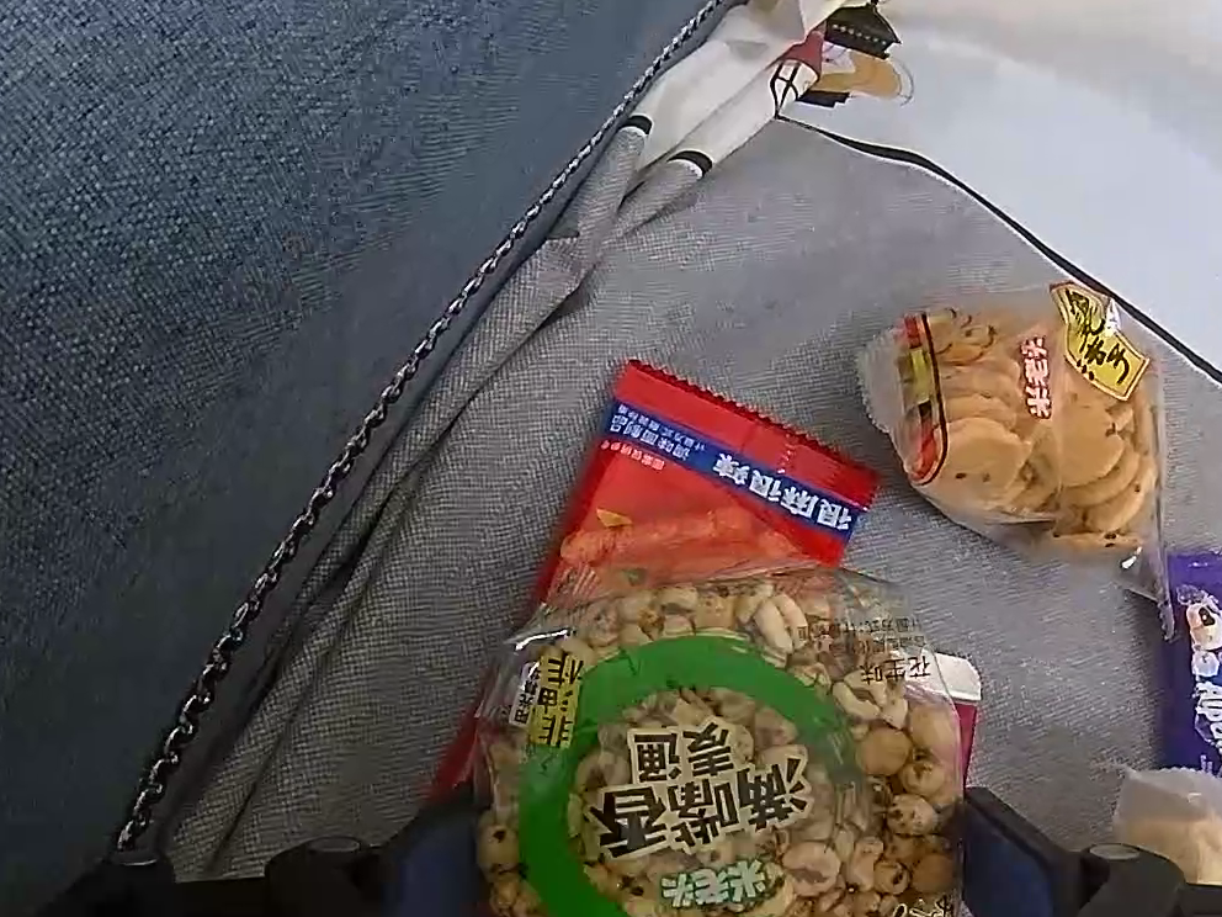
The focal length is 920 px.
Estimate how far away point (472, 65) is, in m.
0.129
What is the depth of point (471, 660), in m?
0.185
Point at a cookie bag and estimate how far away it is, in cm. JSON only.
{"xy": [717, 779], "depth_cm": 13.0}
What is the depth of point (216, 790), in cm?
15.4
